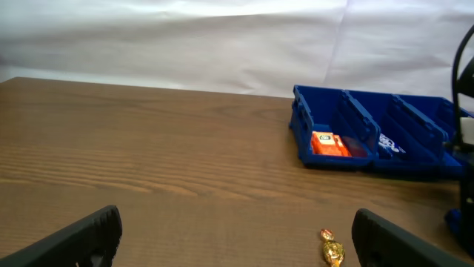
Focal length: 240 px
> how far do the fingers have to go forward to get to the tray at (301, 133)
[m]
0.297
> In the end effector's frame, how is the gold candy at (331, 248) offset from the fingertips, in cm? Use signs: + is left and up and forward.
-9.8, -14.6, 10.7
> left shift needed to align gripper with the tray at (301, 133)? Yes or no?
No
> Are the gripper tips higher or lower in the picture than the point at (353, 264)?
Higher
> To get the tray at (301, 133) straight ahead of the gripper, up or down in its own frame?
down
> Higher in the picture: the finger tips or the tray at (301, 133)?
The tray at (301, 133)
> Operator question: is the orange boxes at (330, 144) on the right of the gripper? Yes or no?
Yes
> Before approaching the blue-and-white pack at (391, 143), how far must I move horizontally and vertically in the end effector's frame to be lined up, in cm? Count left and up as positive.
-25.9, -12.7
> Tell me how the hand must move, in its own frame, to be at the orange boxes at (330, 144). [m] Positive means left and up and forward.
-0.143, -0.116, 0.280
